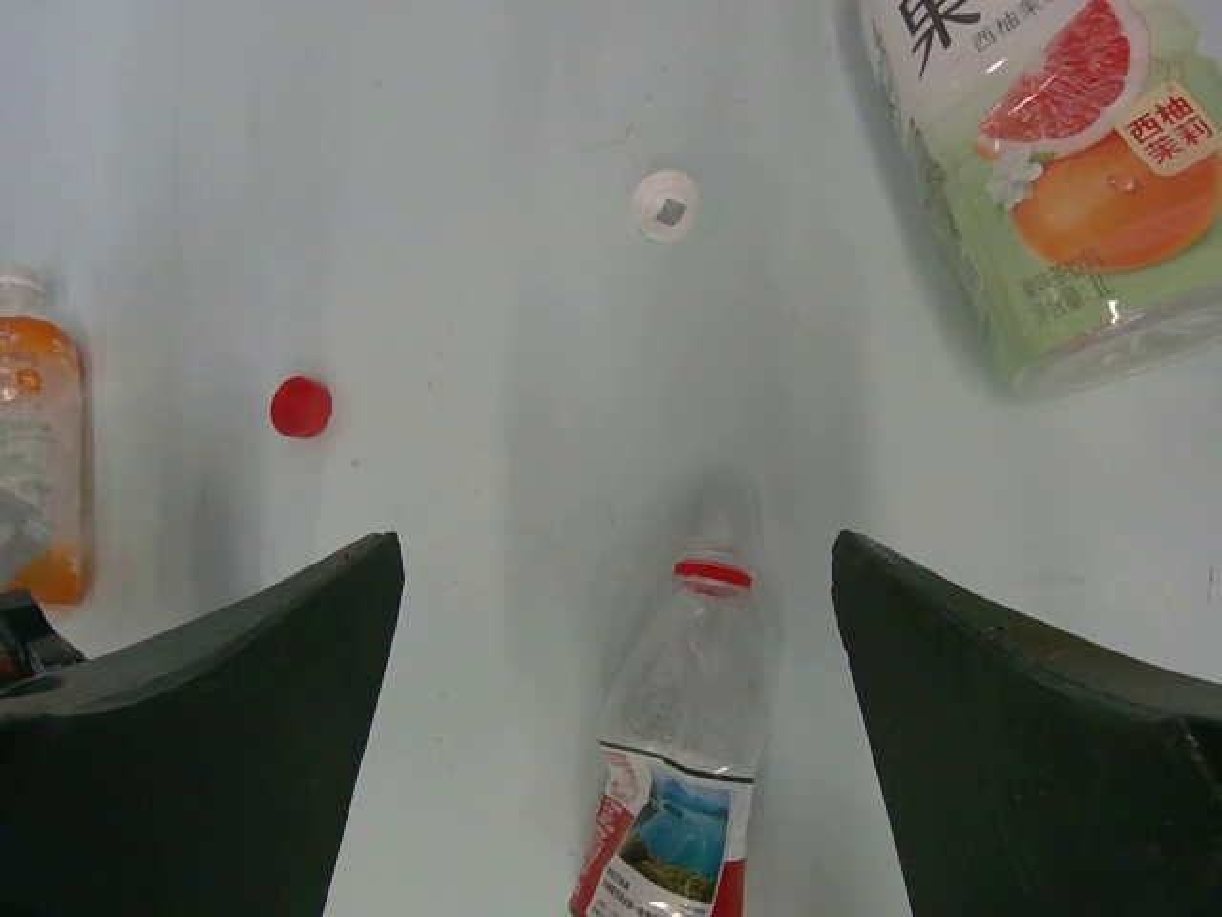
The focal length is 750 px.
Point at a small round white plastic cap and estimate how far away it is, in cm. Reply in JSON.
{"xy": [663, 199], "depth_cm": 34.5}
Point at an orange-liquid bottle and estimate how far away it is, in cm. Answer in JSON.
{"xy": [41, 358], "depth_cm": 43.3}
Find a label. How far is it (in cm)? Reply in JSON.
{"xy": [669, 849], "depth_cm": 24.3}
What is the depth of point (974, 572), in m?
0.279
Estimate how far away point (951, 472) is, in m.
0.287
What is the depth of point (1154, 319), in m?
0.210
